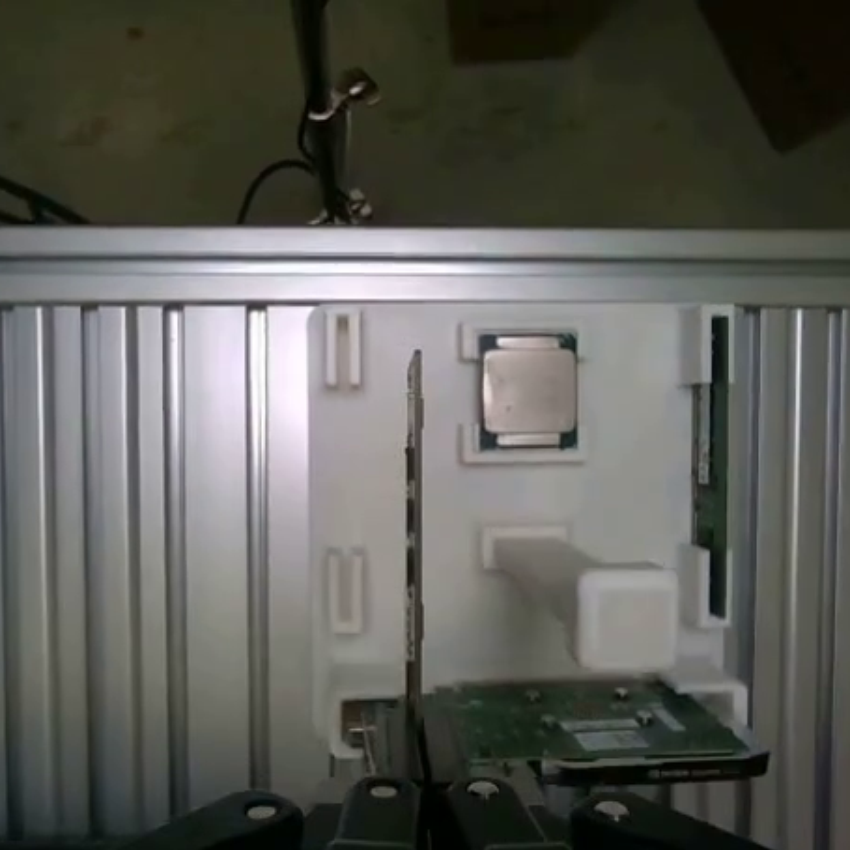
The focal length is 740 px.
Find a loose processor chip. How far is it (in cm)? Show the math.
Location: (527, 395)
Endpoints: (528, 335), (528, 447)
Apparent span = 447 - 335 = 112 px
True span: about 4.9 cm
Distance from the camera = focal length * true span / apparent span = 740 * 4.9 / 112 = 32.4 cm
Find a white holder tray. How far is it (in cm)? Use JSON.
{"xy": [632, 494], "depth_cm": 33.8}
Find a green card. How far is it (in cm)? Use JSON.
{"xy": [589, 735], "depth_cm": 28.2}
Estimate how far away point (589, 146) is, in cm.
117.4
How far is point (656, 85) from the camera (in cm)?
118.2
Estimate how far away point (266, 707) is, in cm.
34.7
